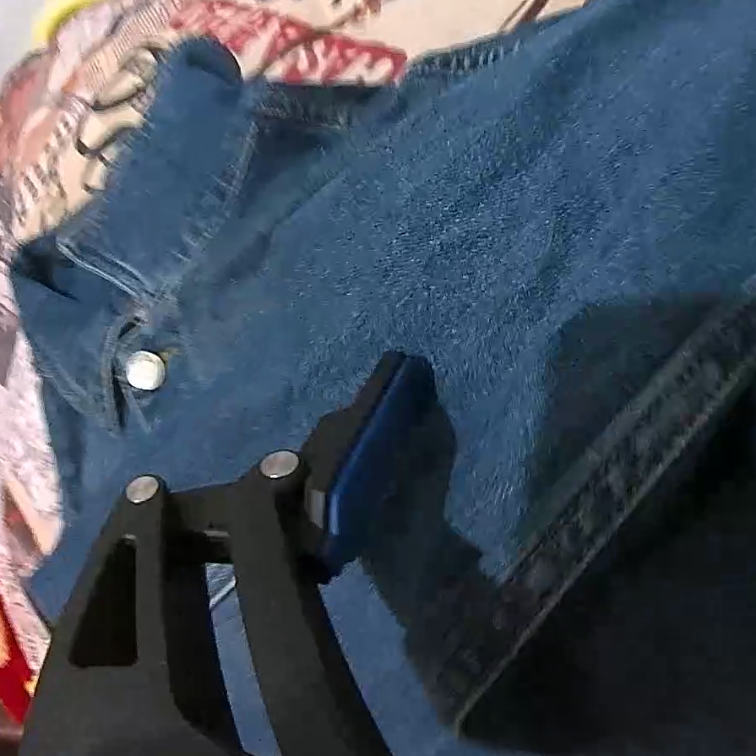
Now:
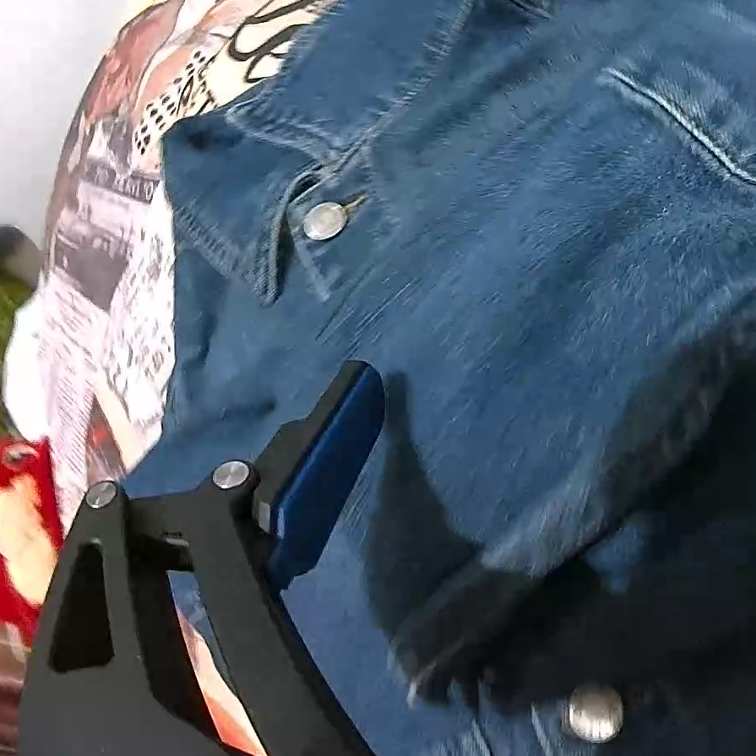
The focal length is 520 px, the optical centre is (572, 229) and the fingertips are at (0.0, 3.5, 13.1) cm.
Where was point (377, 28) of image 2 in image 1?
[178, 156]
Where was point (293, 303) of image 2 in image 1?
[135, 442]
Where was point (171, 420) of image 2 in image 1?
[65, 519]
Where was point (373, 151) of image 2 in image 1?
[178, 300]
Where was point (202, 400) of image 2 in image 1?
[85, 508]
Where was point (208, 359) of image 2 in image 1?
[82, 474]
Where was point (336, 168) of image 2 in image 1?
[150, 315]
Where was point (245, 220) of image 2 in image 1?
[82, 362]
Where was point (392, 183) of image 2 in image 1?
[196, 337]
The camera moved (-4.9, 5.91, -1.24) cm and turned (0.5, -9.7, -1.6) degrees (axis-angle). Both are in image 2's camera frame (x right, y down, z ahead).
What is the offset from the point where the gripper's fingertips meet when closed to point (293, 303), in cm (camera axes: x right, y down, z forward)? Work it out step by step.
Same point in image 1: (135, 442)
Lens distortion: too large to triangulate
Depth by eye ≈ 19.3 cm
Right of the camera ≈ -11.6 cm
Down from the camera ≈ 3.1 cm
Offset = (right, down, depth) - fingertips = (-11.6, 3.1, 19.3) - (0.0, 3.5, 13.1) = (-11.6, -0.4, 6.2) cm
Would closing now pinch that exact spot? no
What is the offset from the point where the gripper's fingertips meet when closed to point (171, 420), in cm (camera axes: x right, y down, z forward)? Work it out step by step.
Same point in image 1: (65, 519)
Lens distortion: too large to triangulate
Depth by eye ≈ 20.9 cm
Right of the camera ≈ -22.2 cm
Down from the camera ≈ 10.6 cm
Offset = (right, down, depth) - fingertips = (-22.2, 10.6, 20.9) - (0.0, 3.5, 13.1) = (-22.2, 7.1, 7.8) cm
Would closing now pinch that exact spot? no
